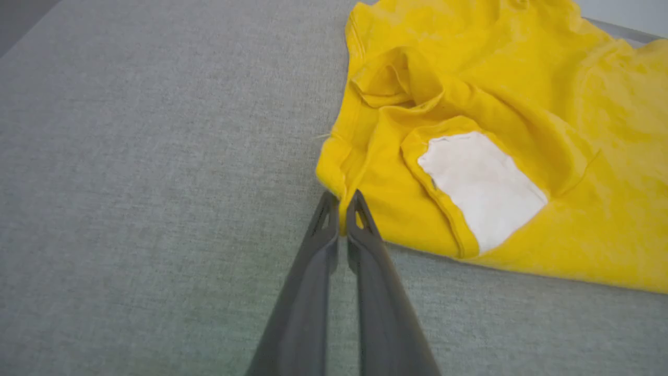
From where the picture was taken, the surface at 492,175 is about 13.8 centimetres away.
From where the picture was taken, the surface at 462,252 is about 11.6 centimetres away.
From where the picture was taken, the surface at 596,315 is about 12.0 centimetres away.
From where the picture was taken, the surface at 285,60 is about 18.3 centimetres away.
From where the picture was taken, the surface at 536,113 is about 14.3 centimetres away.
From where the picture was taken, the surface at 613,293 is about 12.5 centimetres away.
